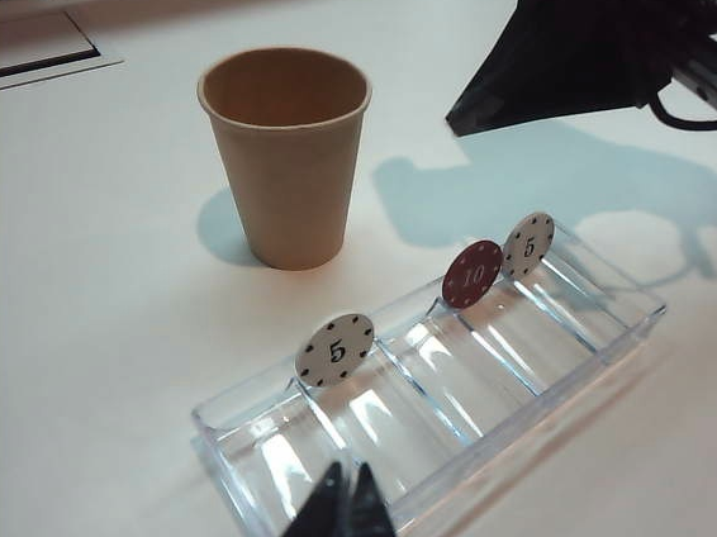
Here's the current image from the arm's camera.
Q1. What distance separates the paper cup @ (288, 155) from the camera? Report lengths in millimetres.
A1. 246 millimetres

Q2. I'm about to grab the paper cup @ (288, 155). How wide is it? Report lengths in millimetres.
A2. 65 millimetres

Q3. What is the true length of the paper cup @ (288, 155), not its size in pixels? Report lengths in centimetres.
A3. 10.6 centimetres

